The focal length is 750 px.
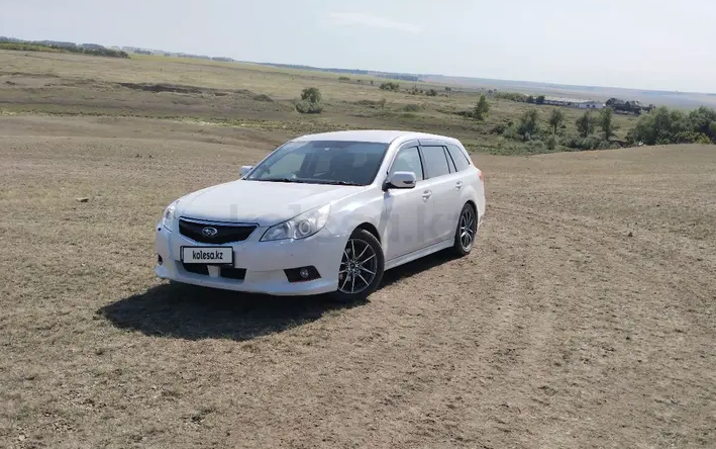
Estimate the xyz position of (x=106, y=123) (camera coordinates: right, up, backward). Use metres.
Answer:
(-9.97, 3.99, -29.45)

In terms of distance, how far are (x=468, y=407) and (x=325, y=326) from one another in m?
1.69

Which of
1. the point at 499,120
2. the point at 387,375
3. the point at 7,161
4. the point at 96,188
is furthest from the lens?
the point at 499,120

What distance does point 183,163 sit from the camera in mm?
17958

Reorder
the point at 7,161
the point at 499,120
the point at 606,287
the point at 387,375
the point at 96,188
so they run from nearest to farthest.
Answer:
1. the point at 387,375
2. the point at 606,287
3. the point at 96,188
4. the point at 7,161
5. the point at 499,120

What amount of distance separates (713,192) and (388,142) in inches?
383

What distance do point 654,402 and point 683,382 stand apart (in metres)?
0.50

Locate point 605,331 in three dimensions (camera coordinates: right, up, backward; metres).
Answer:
(2.04, -0.88, -6.16)

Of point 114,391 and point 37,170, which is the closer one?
point 114,391

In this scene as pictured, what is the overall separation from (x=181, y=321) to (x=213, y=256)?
57 centimetres

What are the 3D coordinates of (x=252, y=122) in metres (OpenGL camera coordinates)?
(-5.94, 5.74, -42.10)

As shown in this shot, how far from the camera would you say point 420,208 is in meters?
7.71

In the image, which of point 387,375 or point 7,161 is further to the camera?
point 7,161

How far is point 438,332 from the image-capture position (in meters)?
5.92

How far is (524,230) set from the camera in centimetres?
1086

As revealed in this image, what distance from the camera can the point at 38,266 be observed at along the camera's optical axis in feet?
23.8

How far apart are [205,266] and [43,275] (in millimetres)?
1919

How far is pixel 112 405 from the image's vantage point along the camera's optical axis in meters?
4.31

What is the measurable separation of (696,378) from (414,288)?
277 centimetres

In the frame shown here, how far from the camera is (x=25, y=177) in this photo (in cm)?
1337

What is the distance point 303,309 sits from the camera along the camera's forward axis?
633 centimetres

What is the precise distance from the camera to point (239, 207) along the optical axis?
20.6ft

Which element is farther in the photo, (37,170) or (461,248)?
(37,170)
